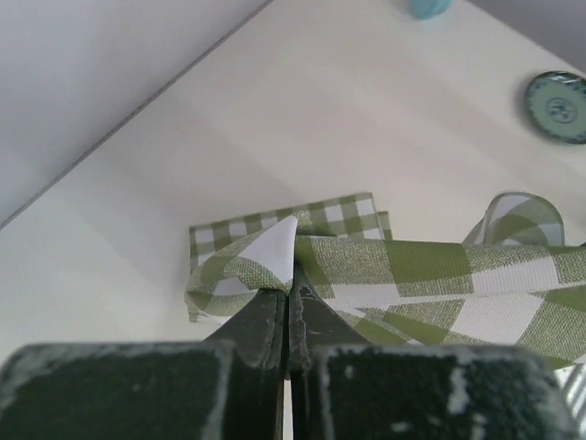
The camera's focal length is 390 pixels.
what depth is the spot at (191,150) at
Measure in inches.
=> Somewhere near 25.1 in.
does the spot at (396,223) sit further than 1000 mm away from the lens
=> nope
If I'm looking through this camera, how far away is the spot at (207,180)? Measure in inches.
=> It's 24.4 in away.
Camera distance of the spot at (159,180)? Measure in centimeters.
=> The depth is 61.8 cm.
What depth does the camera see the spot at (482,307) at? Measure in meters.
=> I'd estimate 0.162 m.
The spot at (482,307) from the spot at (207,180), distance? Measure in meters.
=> Straight line: 0.517 m.
